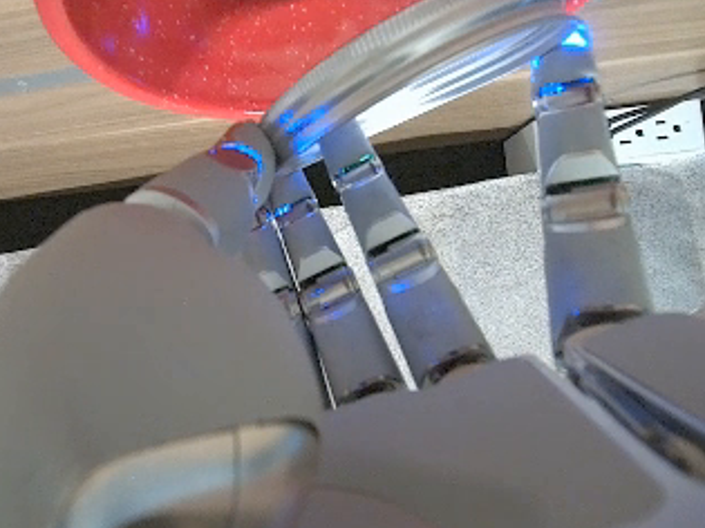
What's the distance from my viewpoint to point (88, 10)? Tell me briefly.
The camera is separated from point (88, 10) by 138 millimeters.

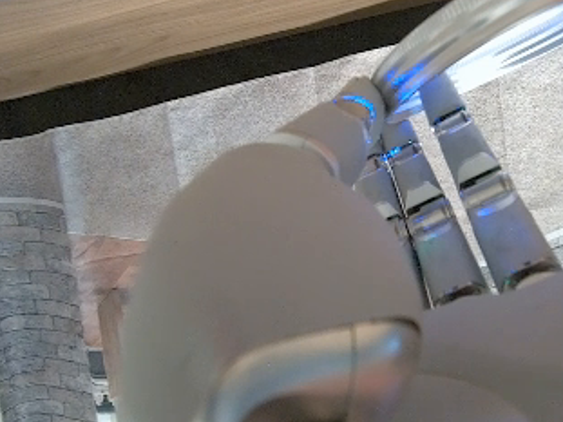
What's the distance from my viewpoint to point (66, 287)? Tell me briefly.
The camera is separated from point (66, 287) by 765 millimeters.

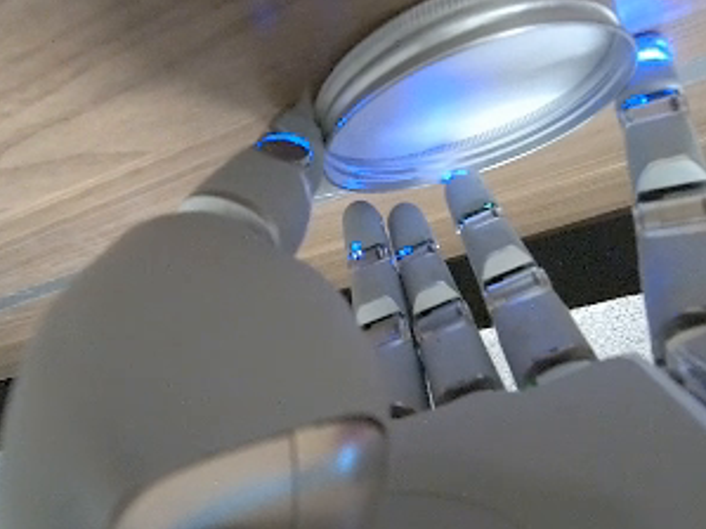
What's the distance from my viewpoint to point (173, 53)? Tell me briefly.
The camera is separated from point (173, 53) by 92 millimeters.

